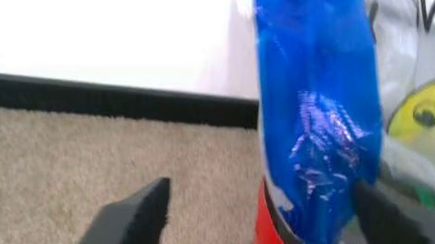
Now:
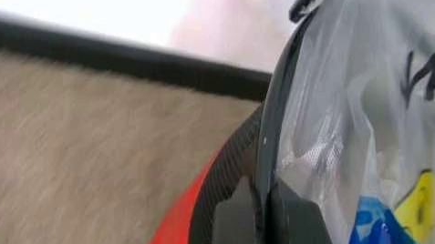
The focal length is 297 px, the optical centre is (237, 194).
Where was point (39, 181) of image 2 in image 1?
[94, 182]
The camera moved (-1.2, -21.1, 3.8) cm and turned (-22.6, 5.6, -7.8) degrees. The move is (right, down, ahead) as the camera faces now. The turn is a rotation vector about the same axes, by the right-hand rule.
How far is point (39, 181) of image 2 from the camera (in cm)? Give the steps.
In image 1: (94, 182)
Lens distortion: small
With the camera's turn undone = (94, 182) rotated by (22.6, -5.6, 7.8) degrees = (48, 25)
Parallax in y = 25 - 181 = -156 px
Pixels from centre = 25 - 194 = -169 px
Depth = (focal length * move down - pixels from centre * move ahead) / parallax = (297 * (-21.1) - (-169) * 3.8) / (-156) = (-6266.7 - (-642.2)) / (-156) = -5624.5 / (-156) = 36.1 cm
